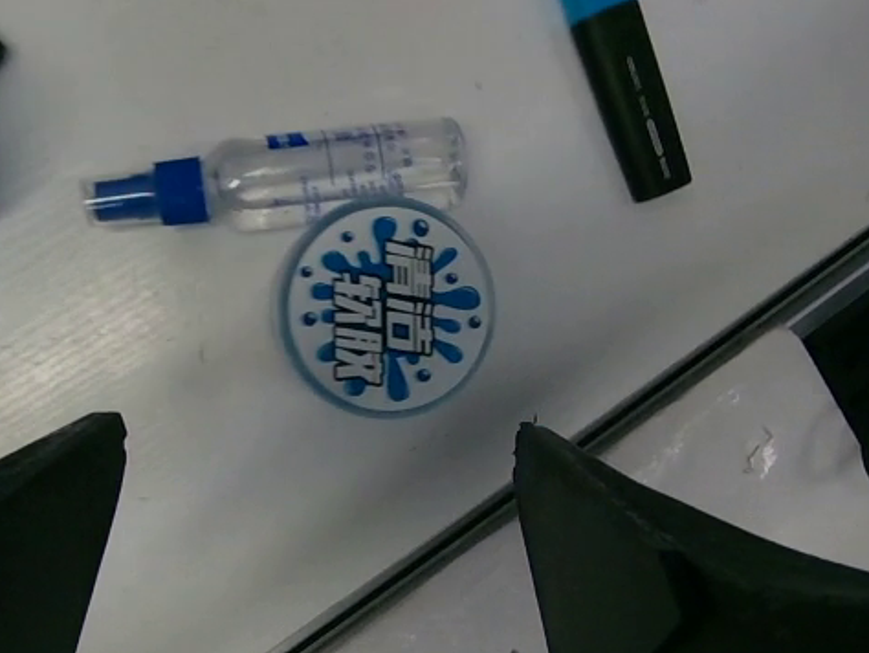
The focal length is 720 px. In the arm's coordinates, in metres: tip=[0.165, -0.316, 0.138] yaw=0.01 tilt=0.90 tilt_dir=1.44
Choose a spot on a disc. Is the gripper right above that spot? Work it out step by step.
Disc: pixel (389, 310)
Spot straight below the gripper: (271, 403)
Offset right in the picture ≈ 0.028 m
Offset up in the picture ≈ 0.031 m
Picture right, in the arm's axes = (cos(yaw), sin(yaw)) = (cos(0.01), sin(0.01)) = (1.000, 0.010)
Picture up, in the arm's axes = (-sin(yaw), cos(yaw)) = (-0.010, 1.000)
Move = offset right · picture right + offset up · picture up = 0.028 · (1.000, 0.010) + 0.031 · (-0.010, 1.000) = (0.028, 0.031) m
Target = tip + move = (0.165, -0.316) + (0.028, 0.031) = (0.193, -0.285) m
Distance to move = √(0.028² + 0.031²) = 0.042 m
Lined up (within 0.02 m)? 0.042 ≥ 0.02, so no
